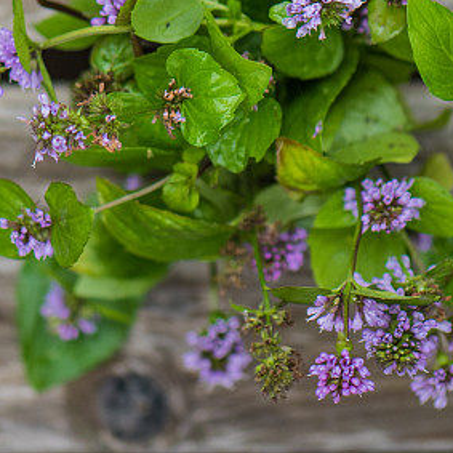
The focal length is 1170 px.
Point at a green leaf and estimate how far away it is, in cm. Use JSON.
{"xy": [159, 229], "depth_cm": 36.3}
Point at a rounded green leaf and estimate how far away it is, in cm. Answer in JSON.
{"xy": [204, 95], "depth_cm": 32.2}
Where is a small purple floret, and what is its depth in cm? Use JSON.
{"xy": [320, 2], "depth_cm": 32.4}
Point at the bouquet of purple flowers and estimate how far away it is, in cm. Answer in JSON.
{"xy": [261, 120], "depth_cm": 33.9}
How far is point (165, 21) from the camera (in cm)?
33.5
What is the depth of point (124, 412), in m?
0.486
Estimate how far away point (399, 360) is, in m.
0.331
